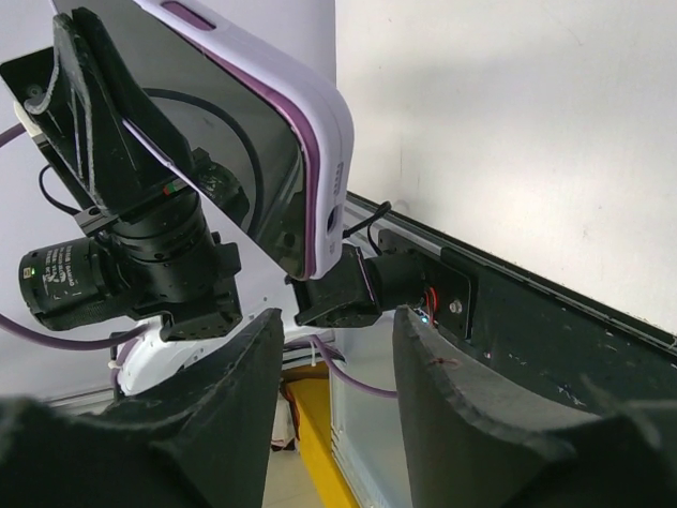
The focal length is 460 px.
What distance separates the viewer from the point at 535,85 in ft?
1.125

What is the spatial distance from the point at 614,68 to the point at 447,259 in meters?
0.237

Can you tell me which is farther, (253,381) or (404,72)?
(404,72)

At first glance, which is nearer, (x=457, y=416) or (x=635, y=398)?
(x=457, y=416)

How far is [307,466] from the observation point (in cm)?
302.8

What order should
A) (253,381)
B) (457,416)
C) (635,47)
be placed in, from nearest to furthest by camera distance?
(457,416), (253,381), (635,47)

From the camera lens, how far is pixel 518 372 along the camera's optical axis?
0.396 metres

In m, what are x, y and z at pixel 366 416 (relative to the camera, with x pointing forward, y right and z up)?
(0.759, 0.047, -0.268)

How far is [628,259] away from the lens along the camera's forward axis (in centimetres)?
28.9

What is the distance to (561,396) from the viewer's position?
1.158 feet

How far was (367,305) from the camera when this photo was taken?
48.4cm

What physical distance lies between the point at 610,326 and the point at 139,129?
0.307m

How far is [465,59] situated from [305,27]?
0.374m

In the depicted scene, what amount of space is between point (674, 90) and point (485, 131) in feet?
0.529

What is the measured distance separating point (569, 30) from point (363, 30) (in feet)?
1.125

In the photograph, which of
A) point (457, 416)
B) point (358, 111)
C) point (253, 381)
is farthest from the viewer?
point (358, 111)

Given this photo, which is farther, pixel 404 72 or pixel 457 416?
pixel 404 72

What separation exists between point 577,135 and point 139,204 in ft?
0.920

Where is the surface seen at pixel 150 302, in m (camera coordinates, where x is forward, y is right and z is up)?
(0.324, -0.132, -0.034)

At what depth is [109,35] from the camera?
17.8cm

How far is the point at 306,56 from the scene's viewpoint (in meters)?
0.720

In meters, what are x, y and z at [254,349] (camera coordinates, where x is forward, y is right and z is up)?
(0.103, -0.019, -0.021)

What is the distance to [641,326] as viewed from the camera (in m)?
0.286
